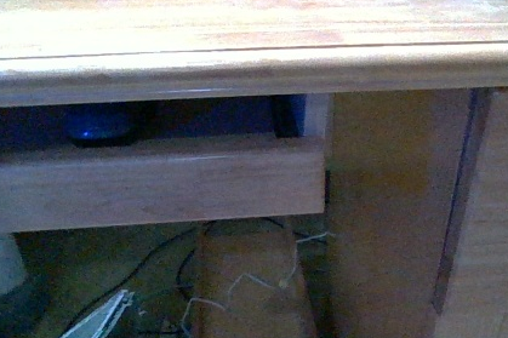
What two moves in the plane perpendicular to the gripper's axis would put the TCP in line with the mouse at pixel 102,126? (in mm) The in-plane displacement from the gripper axis to the mouse at pixel 102,126 amounts to 121 mm to the left and 35 mm down.
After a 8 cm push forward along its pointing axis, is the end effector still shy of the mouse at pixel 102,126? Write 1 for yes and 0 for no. 1
